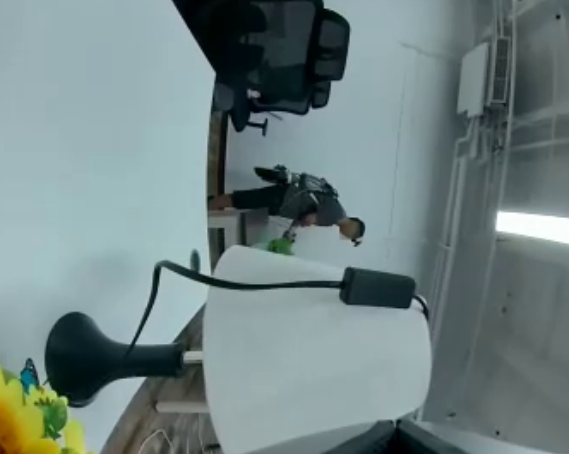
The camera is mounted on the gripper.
how far apart the spot at pixel [220, 225] and the spot at pixel [532, 208]
I need it in centimeters. Use a full sentence. The Euclidean distance from the spot at pixel [220, 225] to the spot at pixel [532, 208] measures 325 centimetres.
Any idea how far the spot at pixel [401, 65] is from the spot at pixel [451, 115], in centimeters? Use a full sentence. The straight-line distance between the spot at pixel [401, 65] and the spot at pixel [451, 115] is 96 centimetres.
Can you tell if the spot at pixel [451, 115] is more than 500 centimetres away from the camera? No.
The spot at pixel [532, 208]: less than 170 centimetres from camera? No.
